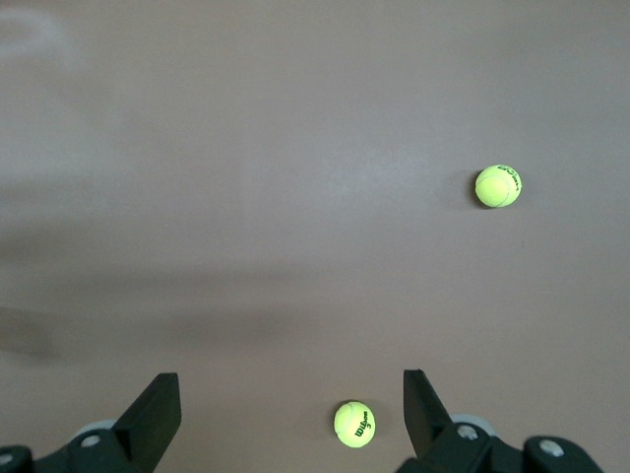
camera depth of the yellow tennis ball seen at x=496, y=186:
0.58m.
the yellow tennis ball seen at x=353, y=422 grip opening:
0.07m.
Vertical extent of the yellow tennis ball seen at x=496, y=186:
0.05m.
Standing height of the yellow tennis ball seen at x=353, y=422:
0.06m.
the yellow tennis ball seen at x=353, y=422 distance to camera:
0.61m.
